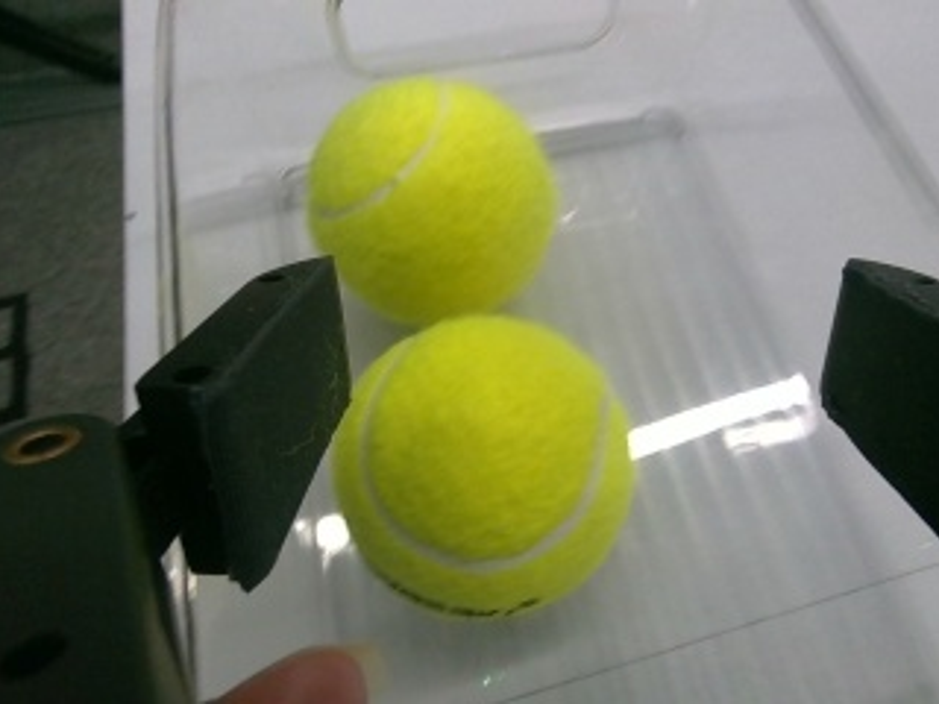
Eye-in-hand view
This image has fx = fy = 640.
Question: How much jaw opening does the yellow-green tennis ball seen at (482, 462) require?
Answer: 63mm

